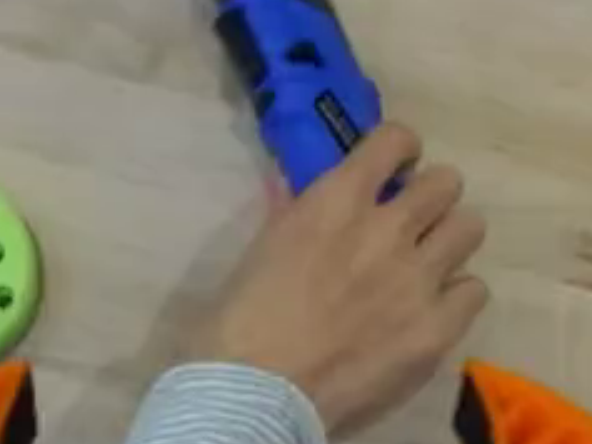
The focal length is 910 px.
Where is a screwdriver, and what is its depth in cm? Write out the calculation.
Position in the image: (291, 53)
Endpoints: (231, 57), (333, 15)
Size in the image = √((333 − 231)² + (57 − 15)²) = 110 px
True size ≈ 4.2 cm
Depth = focal length × true size ÷ size in the image = 910 × 4.2 ÷ 110 = 34.7 cm
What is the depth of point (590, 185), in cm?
41.1
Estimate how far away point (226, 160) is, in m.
0.398
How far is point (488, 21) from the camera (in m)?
0.394
